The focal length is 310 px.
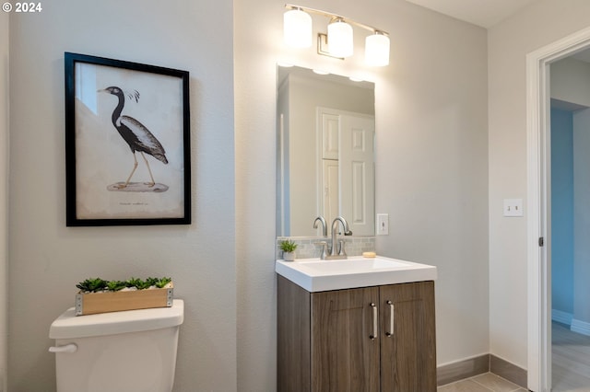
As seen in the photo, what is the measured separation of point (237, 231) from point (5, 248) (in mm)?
862

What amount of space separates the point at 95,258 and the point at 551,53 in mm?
2671

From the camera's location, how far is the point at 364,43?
1.84m

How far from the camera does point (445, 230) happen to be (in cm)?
206

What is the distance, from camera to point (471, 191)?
2150 millimetres

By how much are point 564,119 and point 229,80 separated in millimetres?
3553

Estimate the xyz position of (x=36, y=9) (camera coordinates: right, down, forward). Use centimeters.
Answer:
(-98, -71, 117)

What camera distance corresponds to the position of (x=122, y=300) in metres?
1.14

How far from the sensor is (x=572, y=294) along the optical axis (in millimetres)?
3055

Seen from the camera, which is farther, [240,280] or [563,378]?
[563,378]

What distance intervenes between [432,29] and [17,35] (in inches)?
87.0

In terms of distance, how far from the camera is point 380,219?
1.86 meters

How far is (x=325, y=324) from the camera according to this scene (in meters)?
1.21

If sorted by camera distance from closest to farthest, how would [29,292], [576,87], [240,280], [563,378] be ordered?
[29,292] → [240,280] → [563,378] → [576,87]

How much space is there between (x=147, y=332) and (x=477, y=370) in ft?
7.02

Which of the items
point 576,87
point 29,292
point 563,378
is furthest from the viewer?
point 576,87

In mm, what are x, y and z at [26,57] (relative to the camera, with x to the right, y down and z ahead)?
(-1005, -519, 1151)

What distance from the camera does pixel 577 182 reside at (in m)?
3.01

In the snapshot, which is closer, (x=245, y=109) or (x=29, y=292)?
(x=29, y=292)

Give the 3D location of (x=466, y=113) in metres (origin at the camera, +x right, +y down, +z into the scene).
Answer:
(1.20, -0.58, 2.15)

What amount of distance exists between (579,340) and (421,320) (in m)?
2.45

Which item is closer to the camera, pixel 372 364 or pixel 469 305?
pixel 372 364

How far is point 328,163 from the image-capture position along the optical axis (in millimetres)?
1727
